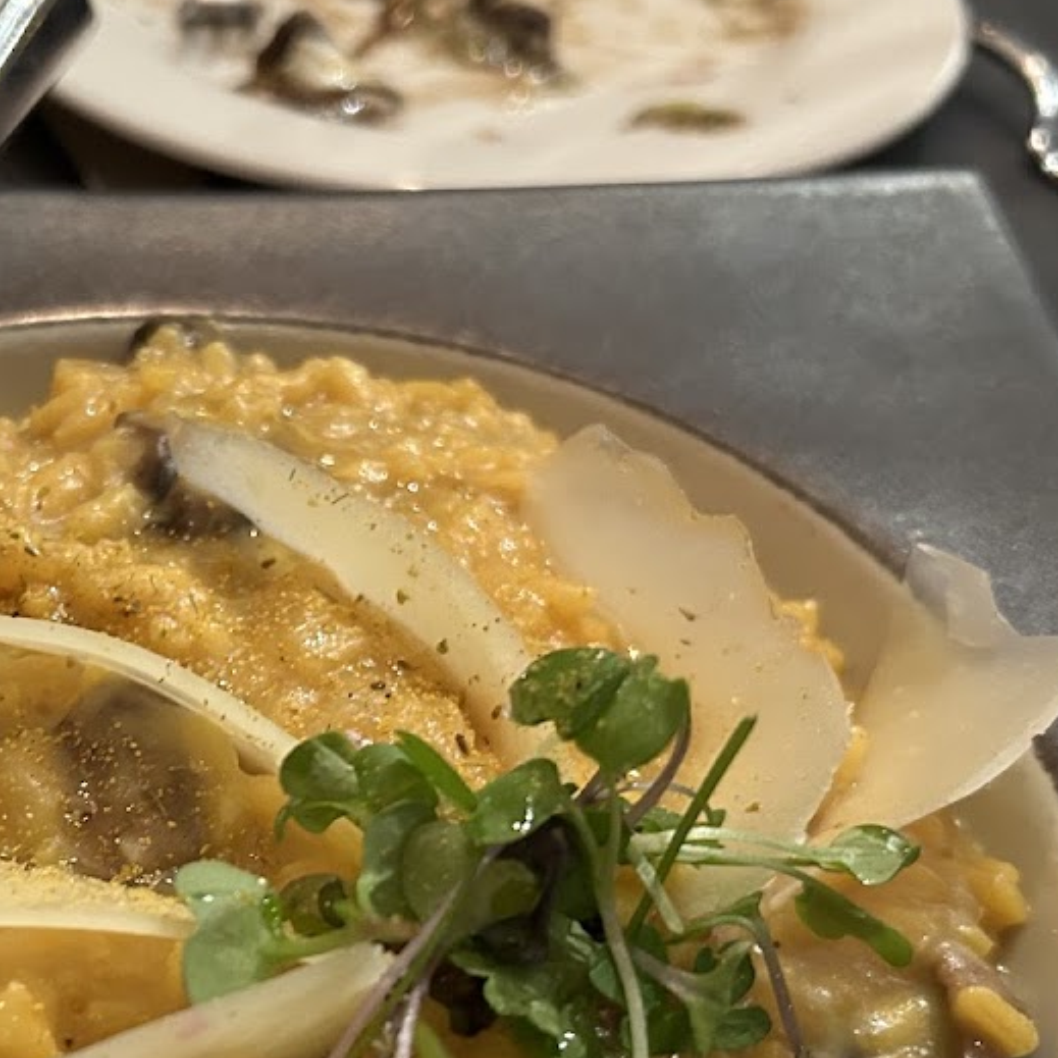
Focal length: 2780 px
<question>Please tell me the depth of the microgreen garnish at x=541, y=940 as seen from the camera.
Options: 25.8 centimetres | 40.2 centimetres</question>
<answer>25.8 centimetres</answer>
